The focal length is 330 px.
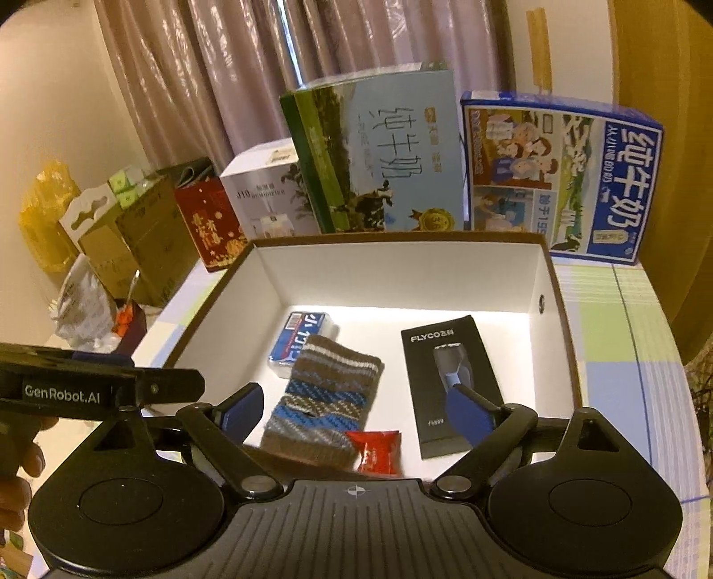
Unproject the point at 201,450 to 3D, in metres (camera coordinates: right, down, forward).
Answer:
(-0.037, 0.034, 0.068)

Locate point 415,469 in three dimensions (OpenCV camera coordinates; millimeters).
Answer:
(53, 147, 275)

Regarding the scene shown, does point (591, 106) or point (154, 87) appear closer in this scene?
point (591, 106)

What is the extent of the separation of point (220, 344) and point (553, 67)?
86.2cm

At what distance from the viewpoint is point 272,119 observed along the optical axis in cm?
125.1

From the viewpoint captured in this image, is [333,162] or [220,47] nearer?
[333,162]

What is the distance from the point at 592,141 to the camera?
11.54 inches

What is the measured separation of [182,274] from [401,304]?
1.109 m

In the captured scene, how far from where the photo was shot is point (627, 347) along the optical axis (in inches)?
11.73

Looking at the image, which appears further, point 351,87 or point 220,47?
point 220,47

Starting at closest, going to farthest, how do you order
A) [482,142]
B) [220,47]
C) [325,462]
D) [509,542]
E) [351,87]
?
1. [509,542]
2. [325,462]
3. [351,87]
4. [482,142]
5. [220,47]

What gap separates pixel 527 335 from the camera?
13.72 inches

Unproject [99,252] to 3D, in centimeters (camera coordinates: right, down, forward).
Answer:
(-91.3, -19.7, 91.4)

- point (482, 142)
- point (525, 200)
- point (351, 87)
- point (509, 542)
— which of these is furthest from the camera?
point (525, 200)

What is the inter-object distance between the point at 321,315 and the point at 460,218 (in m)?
0.218

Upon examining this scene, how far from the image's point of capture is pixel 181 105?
1.226 meters

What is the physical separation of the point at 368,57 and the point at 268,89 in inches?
16.85

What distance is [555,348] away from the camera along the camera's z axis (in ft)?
0.780

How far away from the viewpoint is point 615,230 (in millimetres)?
358

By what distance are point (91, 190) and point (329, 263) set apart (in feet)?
4.533

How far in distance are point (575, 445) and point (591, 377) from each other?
309 mm

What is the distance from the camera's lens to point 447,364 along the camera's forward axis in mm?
298

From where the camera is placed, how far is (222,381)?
13.65 inches
